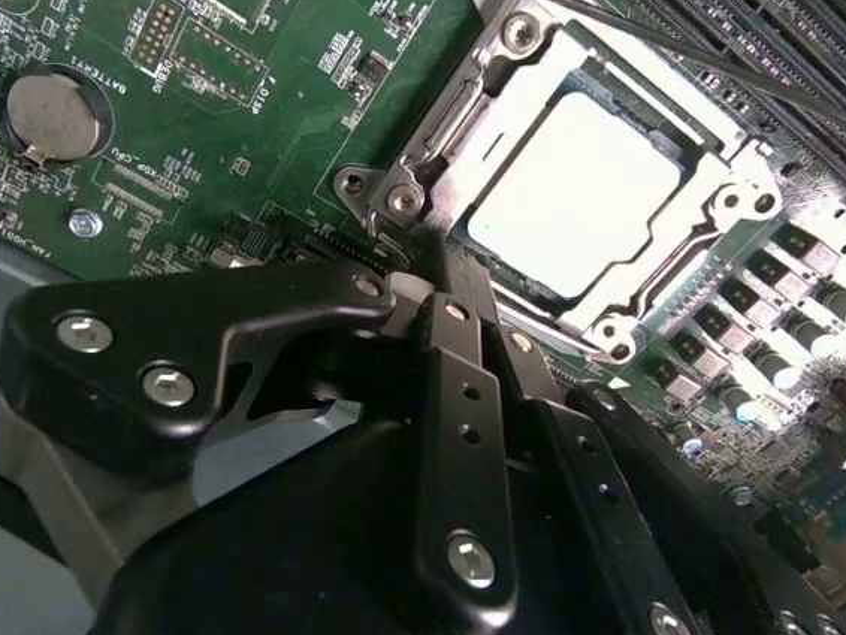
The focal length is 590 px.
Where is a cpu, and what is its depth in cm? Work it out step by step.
Position in the image: (571, 193)
Opposite edges: (525, 273), (633, 128)
Size in pixels = sqrt((633 - 525)**2 + (273 - 128)**2) = 181 px
Physical size ~ 4.4 cm
Distance = focal length * physical size / size in pixels = 590 * 4.4 / 181 = 14.3 cm
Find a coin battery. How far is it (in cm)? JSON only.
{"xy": [54, 112], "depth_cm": 13.5}
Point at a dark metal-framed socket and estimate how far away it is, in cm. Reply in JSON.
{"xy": [423, 150], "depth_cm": 14.2}
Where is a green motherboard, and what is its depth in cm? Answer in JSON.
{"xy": [275, 124], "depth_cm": 14.4}
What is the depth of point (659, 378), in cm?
18.3
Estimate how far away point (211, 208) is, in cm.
15.4
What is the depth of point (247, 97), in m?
0.141
